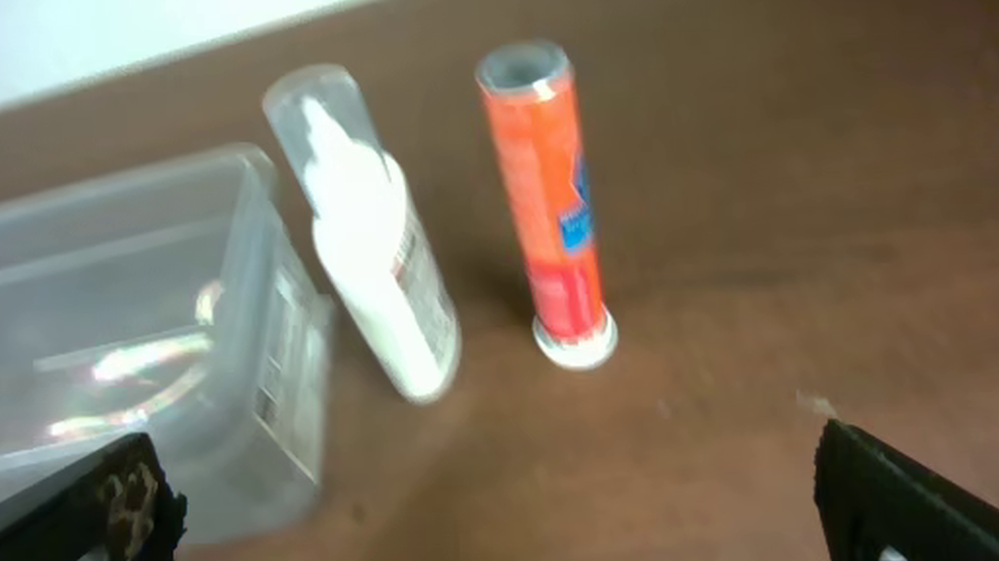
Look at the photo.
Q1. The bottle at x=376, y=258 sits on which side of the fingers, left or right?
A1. The lateral correction needed for the bottle at x=376, y=258 is to the left.

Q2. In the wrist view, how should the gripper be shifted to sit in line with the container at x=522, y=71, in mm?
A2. The in-plane displacement between the gripper axis and the container at x=522, y=71 amounts to 17 mm to the right and 37 mm up.

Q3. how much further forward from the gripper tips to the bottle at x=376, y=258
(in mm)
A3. The along-axis distance from the fingertips to the bottle at x=376, y=258 works out to 129 mm.

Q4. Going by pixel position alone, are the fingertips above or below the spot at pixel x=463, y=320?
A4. In the picture, the fingertips are below the spot at pixel x=463, y=320.

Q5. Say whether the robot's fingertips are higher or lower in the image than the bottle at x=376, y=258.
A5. In the image, the robot's fingertips appear lower than the bottle at x=376, y=258.

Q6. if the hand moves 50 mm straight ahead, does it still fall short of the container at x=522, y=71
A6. yep

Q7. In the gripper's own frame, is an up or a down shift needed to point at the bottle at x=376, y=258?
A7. To aim directly at the bottle at x=376, y=258, the end effector must shift, in its own frame, down.

